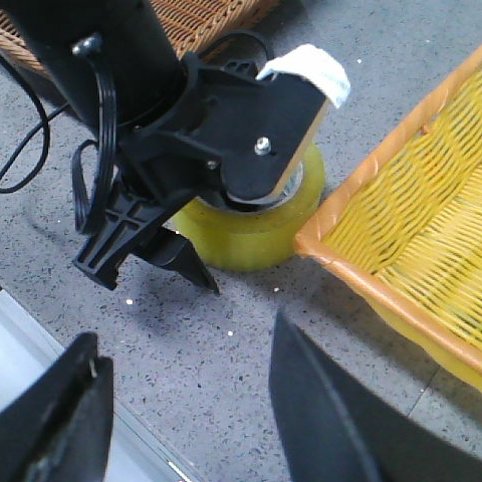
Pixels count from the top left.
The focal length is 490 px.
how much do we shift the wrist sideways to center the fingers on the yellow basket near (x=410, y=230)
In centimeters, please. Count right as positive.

15.0

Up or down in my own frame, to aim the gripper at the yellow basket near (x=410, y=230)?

down

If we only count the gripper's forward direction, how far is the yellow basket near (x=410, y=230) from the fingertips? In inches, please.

8.4

